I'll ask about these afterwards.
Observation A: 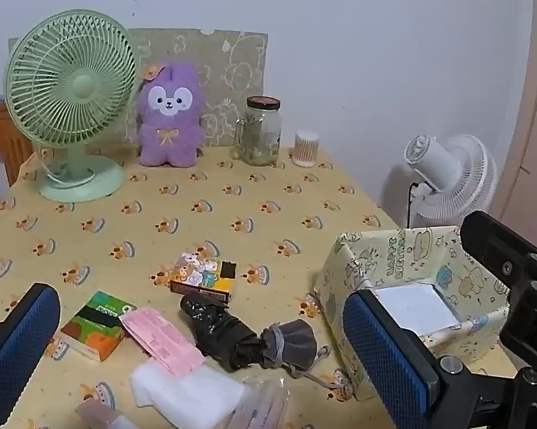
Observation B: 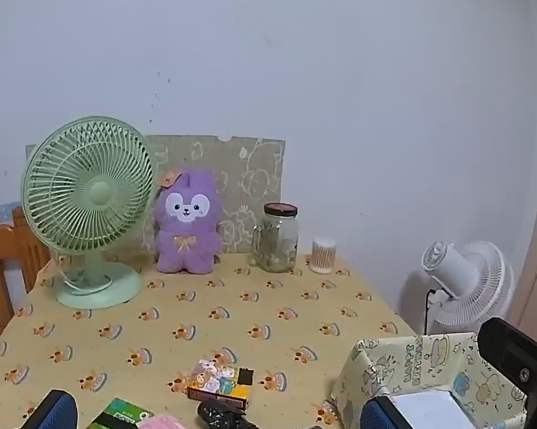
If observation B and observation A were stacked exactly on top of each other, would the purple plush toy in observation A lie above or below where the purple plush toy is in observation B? above
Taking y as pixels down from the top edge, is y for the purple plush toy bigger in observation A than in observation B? no
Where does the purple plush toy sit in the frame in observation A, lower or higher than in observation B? higher
